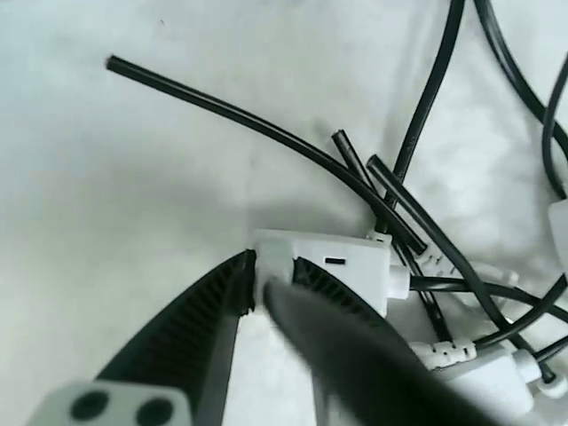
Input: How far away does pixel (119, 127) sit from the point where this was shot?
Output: 15.4 cm.
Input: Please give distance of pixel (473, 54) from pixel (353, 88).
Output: 5.0 cm.
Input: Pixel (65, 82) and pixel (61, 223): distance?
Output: 5.3 cm.
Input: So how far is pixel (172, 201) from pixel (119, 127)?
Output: 3.4 cm.
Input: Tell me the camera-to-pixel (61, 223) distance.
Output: 15.7 cm.
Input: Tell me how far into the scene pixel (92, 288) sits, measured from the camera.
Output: 16.3 cm.
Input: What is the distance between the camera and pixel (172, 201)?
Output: 15.9 cm.
